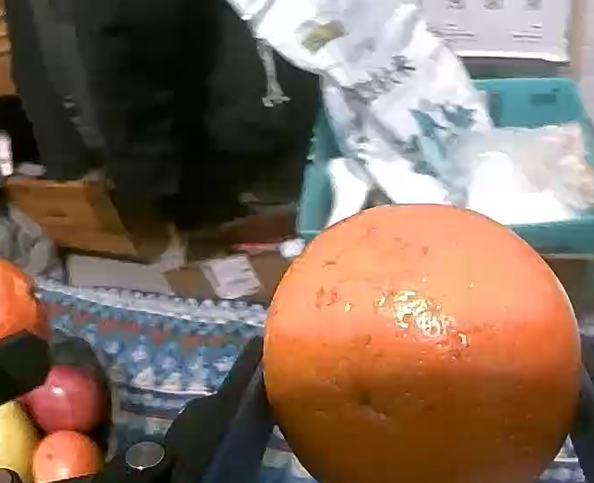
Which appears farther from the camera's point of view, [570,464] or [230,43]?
[230,43]

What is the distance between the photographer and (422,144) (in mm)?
593

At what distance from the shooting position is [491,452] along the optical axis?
0.259 ft

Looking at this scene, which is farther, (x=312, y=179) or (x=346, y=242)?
(x=312, y=179)

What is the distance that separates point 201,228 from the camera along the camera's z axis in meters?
1.02

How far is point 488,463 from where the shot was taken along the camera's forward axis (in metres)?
0.08

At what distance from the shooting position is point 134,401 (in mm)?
475

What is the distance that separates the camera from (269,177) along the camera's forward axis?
1021mm

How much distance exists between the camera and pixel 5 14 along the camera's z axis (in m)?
0.68

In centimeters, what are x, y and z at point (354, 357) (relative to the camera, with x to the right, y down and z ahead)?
(0.9, 1.8, 8.5)

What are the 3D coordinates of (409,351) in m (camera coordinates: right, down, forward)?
(0.017, 0.017, 0.081)

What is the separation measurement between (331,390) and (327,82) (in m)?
0.53

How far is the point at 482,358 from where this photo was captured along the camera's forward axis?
0.256 feet

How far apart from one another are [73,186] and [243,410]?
1.01 m

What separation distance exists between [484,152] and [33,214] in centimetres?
97.3

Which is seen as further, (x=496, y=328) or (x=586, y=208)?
(x=586, y=208)

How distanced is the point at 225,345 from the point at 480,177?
32.9 centimetres

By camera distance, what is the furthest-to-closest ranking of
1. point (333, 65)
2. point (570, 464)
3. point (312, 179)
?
point (312, 179), point (333, 65), point (570, 464)

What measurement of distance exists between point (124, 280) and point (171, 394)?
707 millimetres

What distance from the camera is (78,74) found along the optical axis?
0.67m

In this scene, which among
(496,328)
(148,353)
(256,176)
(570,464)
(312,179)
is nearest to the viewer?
(496,328)

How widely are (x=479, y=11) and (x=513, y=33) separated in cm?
5.8

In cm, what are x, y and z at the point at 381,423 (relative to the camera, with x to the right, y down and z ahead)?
(1.2, 2.9, 8.3)
